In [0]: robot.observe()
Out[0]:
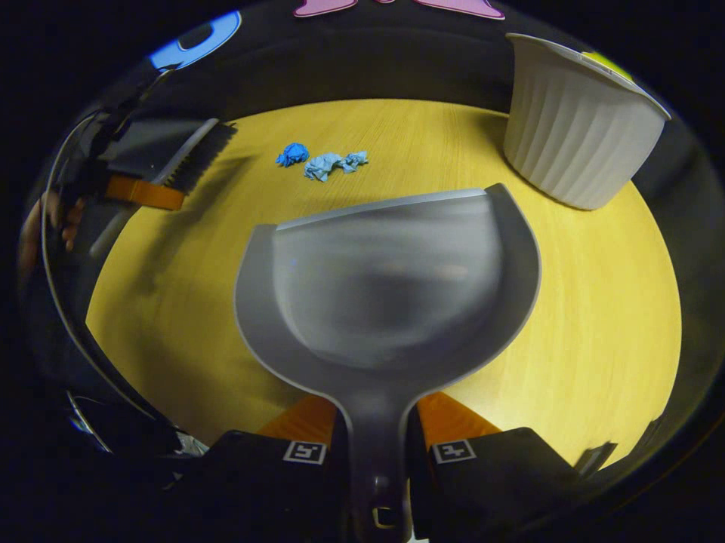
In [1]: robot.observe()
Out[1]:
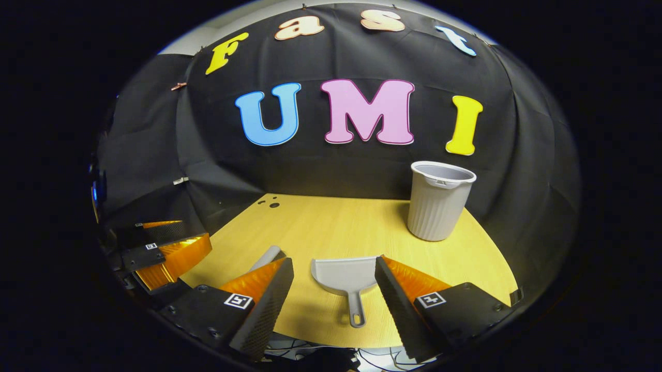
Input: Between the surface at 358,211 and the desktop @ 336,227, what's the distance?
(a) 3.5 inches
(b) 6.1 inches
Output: b
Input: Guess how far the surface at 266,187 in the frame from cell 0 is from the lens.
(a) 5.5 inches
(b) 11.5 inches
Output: b
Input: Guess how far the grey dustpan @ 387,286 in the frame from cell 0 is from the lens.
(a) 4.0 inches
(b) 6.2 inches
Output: b
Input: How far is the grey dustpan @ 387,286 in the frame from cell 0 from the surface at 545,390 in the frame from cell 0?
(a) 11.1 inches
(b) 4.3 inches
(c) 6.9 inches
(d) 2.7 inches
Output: c
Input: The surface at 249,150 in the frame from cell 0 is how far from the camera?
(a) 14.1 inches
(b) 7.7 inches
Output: a
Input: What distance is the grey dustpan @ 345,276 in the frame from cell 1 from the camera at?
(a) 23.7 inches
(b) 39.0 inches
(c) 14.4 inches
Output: c
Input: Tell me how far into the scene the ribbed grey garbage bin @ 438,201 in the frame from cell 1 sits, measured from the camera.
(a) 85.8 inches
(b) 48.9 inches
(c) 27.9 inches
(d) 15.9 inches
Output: d
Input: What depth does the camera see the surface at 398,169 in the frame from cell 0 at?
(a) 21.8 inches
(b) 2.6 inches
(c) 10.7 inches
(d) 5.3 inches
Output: c
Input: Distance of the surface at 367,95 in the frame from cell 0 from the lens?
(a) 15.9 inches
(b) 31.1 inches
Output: a
